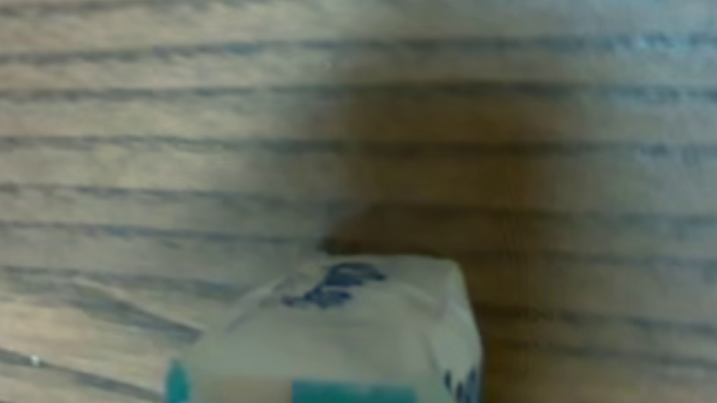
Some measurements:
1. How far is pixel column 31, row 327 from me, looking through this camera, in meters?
approx. 0.114 meters
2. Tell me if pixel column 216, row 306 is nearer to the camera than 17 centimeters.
yes
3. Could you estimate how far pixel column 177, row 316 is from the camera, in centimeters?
approx. 10.9 centimeters
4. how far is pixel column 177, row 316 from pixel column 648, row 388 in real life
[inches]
approx. 2.8 inches
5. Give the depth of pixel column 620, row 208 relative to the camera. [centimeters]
approx. 9.6 centimeters
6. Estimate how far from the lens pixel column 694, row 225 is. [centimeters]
approx. 9.4 centimeters
